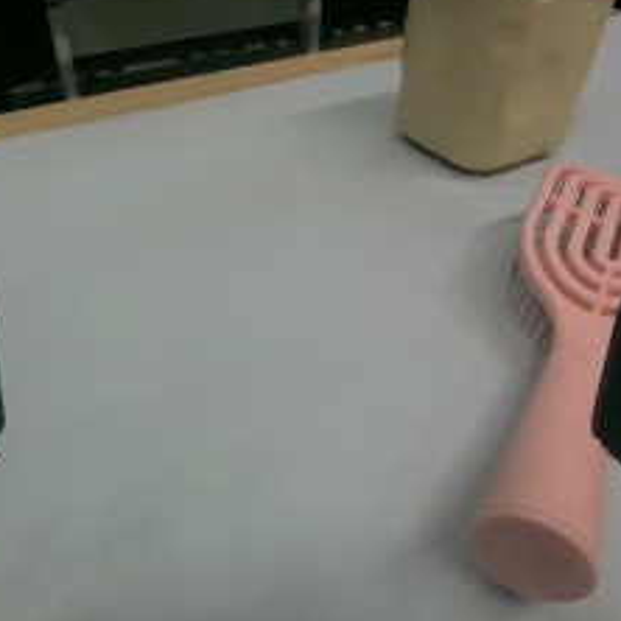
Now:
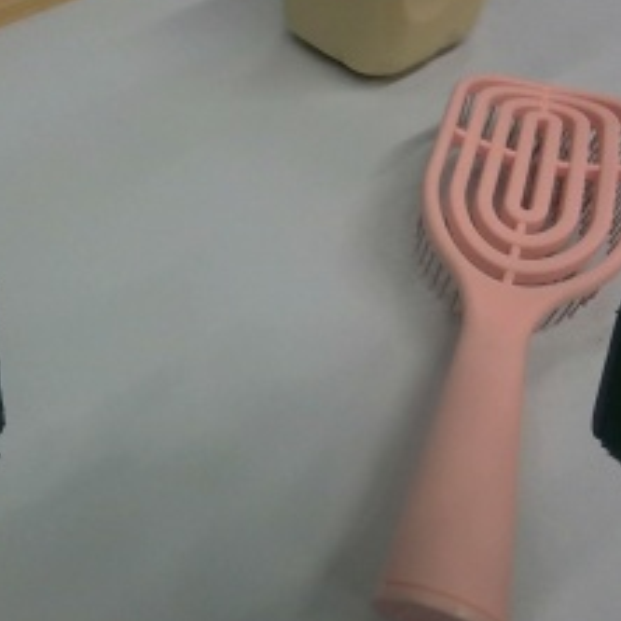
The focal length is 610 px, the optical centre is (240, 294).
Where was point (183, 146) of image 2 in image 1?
[302, 203]
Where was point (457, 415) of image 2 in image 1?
[550, 398]
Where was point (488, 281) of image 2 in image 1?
[578, 310]
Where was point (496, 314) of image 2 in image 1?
[584, 336]
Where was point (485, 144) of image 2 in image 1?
[575, 210]
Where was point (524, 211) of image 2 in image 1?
[611, 261]
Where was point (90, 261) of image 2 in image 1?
[218, 274]
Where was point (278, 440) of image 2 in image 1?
[377, 424]
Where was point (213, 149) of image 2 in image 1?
[329, 208]
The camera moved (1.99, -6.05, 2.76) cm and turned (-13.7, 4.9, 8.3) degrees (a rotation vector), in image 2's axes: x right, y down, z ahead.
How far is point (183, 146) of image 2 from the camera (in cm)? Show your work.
Same point in image 1: (302, 203)
Lens distortion: small
Corrected for the turn = (302, 203) rotated by (13.7, -4.9, -8.3) degrees = (226, 42)
Shift in y = 42 - 146 = -104 px
Pixels from centre = 42 - 294 = -252 px
Depth = (focal length * move down - pixels from centre * move ahead) / shift = (610 * (-6.05) - (-252) * 2.76) / (-104) = (-3690.5 - (-695.52)) / (-104) = -2994.98 / (-104) = 28.8 cm
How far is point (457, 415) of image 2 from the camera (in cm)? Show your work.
Same point in image 1: (550, 398)
Lens distortion: small
Corrected for the turn = (550, 398) rotated by (13.7, -4.9, -8.3) degrees = (487, 210)
Shift in y = 210 - 415 = -205 px
Pixels from centre = 210 - 294 = -84 px
Depth = (focal length * move down - pixels from centre * move ahead) / shift = (610 * (-6.05) - (-84) * 2.76) / (-205) = (-3690.5 - (-231.84)) / (-205) = -3458.66 / (-205) = 16.9 cm
